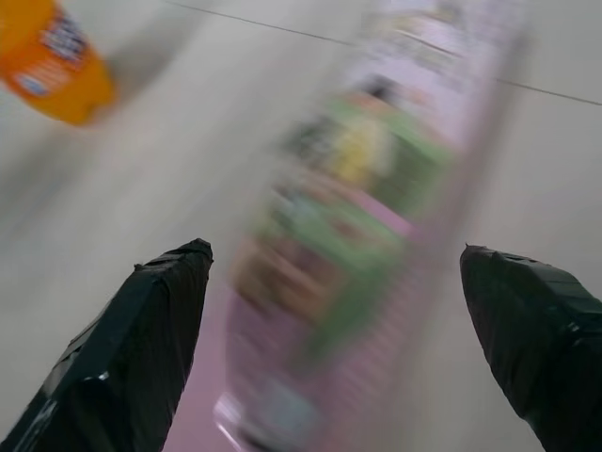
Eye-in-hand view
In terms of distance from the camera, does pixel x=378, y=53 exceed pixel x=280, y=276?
Yep
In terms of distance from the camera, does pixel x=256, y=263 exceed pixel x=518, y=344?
Yep
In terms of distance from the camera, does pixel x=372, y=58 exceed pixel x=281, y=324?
Yep
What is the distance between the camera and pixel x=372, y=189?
4.9 in
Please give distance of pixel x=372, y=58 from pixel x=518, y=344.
4.8 in
